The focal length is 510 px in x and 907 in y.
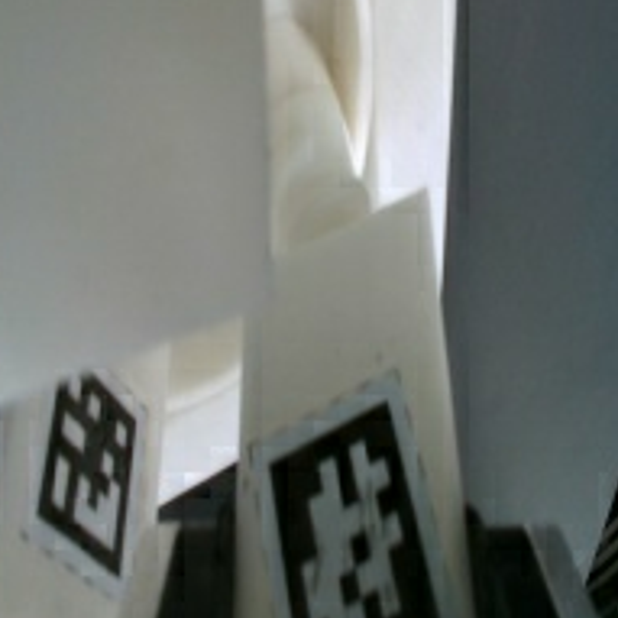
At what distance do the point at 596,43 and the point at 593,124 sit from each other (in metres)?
0.022

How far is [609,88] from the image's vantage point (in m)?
0.187

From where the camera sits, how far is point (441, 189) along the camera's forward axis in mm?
142

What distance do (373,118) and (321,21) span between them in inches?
0.78

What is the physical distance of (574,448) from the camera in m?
0.299

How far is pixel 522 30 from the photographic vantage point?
16.5 centimetres

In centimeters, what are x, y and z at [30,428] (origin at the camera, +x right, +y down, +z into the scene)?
(-4.7, 1.1, 8.9)

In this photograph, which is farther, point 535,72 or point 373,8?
point 535,72

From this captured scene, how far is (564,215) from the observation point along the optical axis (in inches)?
8.23

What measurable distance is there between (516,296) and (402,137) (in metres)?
0.115

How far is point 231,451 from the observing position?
6.44 inches

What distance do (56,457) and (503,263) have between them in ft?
0.572

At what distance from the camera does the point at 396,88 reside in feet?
0.406

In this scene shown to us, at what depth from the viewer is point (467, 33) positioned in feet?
0.523

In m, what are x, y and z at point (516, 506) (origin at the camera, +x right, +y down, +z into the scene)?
(0.125, 0.067, 0.308)

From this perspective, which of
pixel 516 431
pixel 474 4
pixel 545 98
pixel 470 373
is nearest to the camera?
pixel 474 4

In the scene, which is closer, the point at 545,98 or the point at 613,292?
the point at 545,98

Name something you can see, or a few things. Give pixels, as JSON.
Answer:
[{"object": "held leg", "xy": [354, 415]}]
